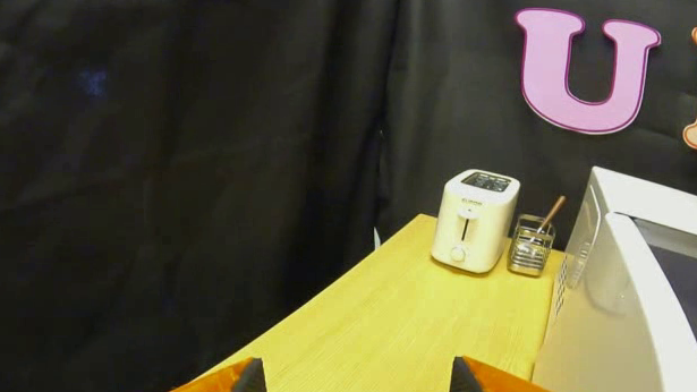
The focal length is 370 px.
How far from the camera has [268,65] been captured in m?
0.504

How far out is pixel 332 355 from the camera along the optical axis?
385 mm

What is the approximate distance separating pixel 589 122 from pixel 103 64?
848 mm

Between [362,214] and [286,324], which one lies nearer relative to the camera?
[286,324]

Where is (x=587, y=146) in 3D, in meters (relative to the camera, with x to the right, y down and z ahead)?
(0.511, -0.125, 0.649)

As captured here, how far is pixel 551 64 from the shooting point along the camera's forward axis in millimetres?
653

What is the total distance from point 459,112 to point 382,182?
28.5cm

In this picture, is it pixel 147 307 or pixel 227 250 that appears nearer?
pixel 147 307

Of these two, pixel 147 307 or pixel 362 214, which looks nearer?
pixel 147 307

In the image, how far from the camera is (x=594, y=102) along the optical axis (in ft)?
2.007

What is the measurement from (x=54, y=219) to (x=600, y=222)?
58.8 centimetres

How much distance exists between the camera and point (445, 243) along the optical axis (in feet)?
2.023

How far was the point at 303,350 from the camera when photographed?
0.388 m

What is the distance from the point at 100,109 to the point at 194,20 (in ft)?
0.589

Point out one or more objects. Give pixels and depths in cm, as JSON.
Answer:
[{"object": "toaster", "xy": [475, 219], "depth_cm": 57.6}, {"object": "cup", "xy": [532, 245], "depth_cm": 60.1}]

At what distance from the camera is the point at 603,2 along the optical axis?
1.698 ft

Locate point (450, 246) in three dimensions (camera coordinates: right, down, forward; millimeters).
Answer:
(179, 100, 610)

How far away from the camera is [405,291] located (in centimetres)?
53.8
